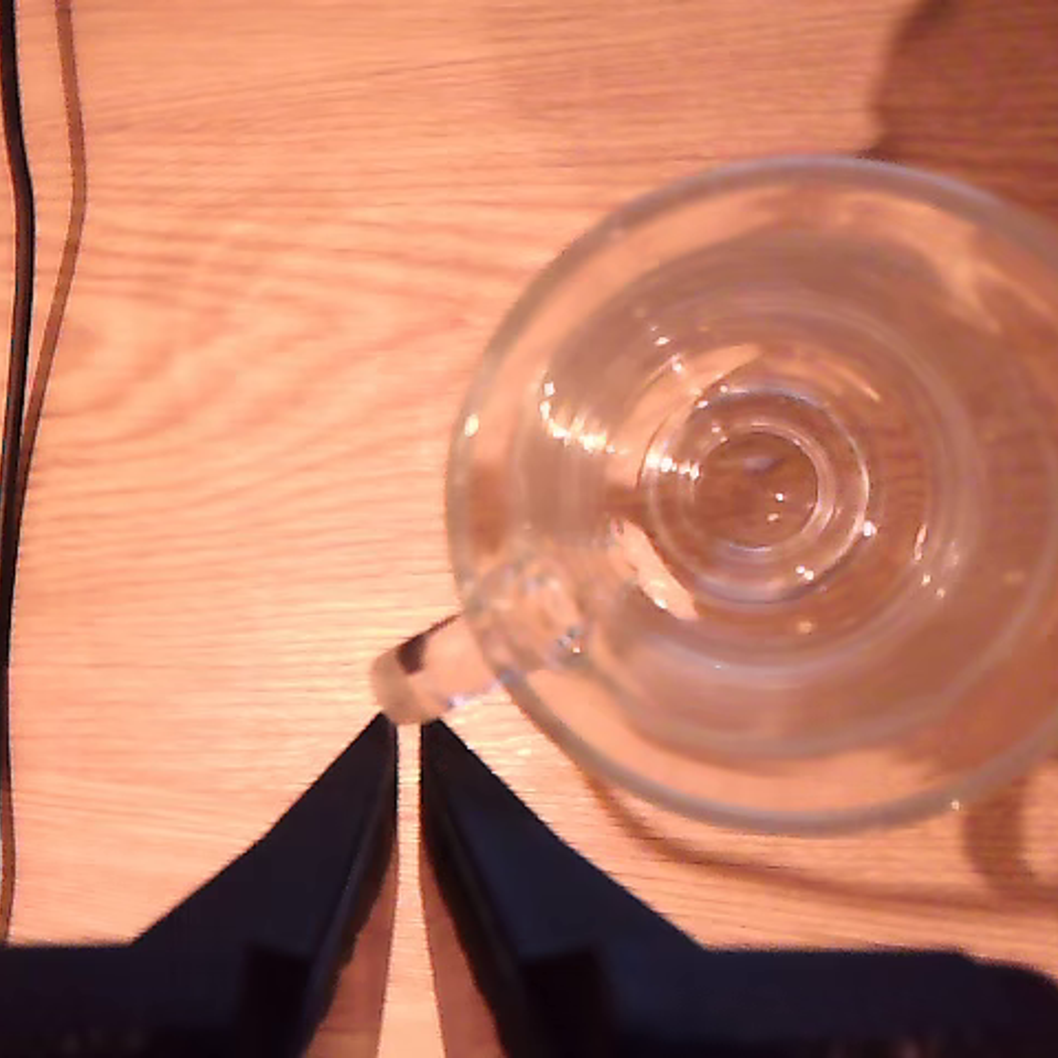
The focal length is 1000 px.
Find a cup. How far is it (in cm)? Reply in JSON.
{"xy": [765, 463], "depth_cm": 19.6}
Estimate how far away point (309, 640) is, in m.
0.231
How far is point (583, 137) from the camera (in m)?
0.208
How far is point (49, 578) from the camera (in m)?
0.252
